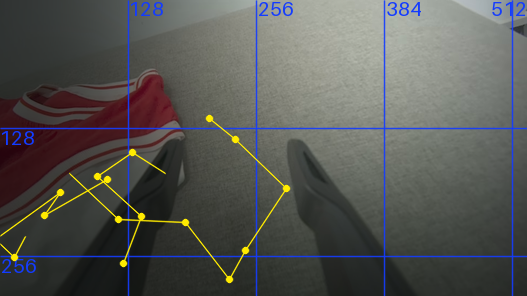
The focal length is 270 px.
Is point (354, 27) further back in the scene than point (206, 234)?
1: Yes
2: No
1
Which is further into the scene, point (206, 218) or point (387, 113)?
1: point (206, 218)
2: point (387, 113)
2
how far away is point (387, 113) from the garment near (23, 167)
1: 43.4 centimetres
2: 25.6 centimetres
2
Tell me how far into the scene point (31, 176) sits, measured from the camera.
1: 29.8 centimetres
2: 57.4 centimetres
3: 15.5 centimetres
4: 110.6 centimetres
3
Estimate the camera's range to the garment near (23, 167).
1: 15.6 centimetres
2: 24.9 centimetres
1
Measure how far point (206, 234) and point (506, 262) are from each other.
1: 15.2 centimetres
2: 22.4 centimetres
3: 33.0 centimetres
1
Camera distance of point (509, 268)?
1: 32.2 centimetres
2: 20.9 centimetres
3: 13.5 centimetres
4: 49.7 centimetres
3
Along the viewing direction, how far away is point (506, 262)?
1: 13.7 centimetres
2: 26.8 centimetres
1
